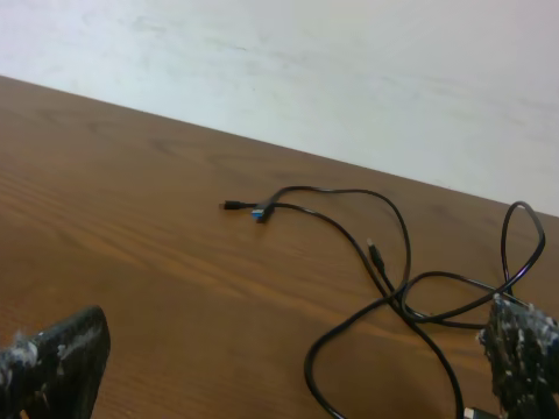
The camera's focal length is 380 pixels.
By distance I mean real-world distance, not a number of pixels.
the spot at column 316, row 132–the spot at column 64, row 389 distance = 52.0 cm
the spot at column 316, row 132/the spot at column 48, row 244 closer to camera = The spot at column 48, row 244
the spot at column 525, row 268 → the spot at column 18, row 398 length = 47.9 cm
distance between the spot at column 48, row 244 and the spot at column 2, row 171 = 15.9 cm
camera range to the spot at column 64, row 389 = 8.0 cm
